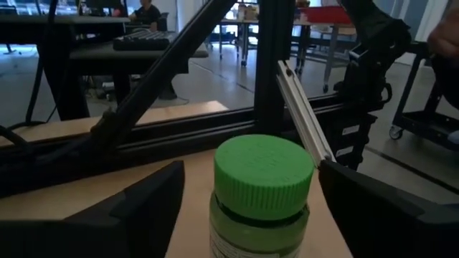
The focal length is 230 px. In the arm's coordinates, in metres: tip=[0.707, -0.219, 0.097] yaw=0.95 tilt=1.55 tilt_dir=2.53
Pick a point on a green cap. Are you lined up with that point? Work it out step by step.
Green cap: pixel (263, 178)
Where the gripper would land if lowered straight down: (252, 171)
Offset right in the picture ≈ 0.002 m
Offset up in the picture ≈ -0.022 m
Picture right, in the arm's axes = (cos(yaw), sin(yaw)) = (cos(0.95), sin(0.95)) = (0.582, 0.813)
Picture up, in the arm's axes = (-sin(yaw), cos(yaw)) = (-0.813, 0.582)
Move = offset right * picture right + offset up * picture up = 0.002 * (0.582, 0.813) + (-0.022) * (-0.813, 0.582) = (0.019, -0.011) m
Target = tip + move = (0.707, -0.219) + (0.019, -0.011) = (0.726, -0.230) m
Length of the move = sqrt(0.019^2 + (-0.011)^2) = 0.022 m
Lined up (within 0.02 m)? 0.022 >= 0.02, so no
